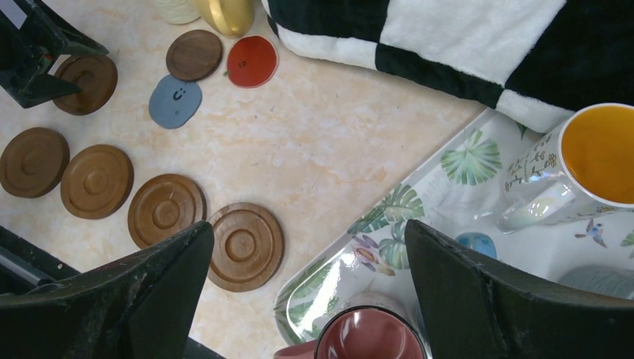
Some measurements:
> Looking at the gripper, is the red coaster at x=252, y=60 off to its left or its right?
Left.
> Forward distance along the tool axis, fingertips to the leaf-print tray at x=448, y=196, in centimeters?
Approximately 15.2cm.
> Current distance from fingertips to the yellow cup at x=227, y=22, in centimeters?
Approximately 39.9cm.
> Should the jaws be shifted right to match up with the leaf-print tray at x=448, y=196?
Yes.
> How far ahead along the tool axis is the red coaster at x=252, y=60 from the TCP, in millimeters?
Approximately 361mm.
